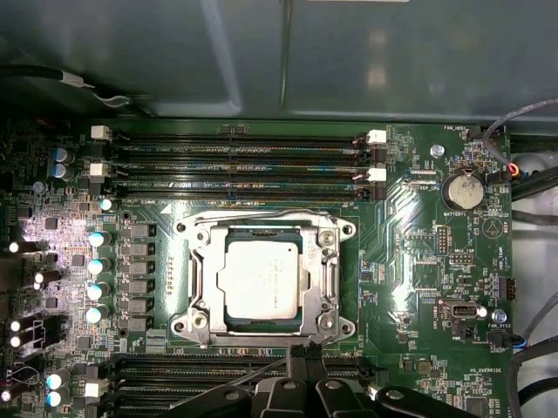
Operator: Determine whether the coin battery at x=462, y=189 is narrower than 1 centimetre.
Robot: No
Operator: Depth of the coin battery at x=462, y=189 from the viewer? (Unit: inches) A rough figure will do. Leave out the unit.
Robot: 8
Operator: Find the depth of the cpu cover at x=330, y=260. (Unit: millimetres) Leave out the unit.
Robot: 190
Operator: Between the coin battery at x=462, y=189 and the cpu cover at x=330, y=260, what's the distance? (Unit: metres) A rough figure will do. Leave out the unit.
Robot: 0.08
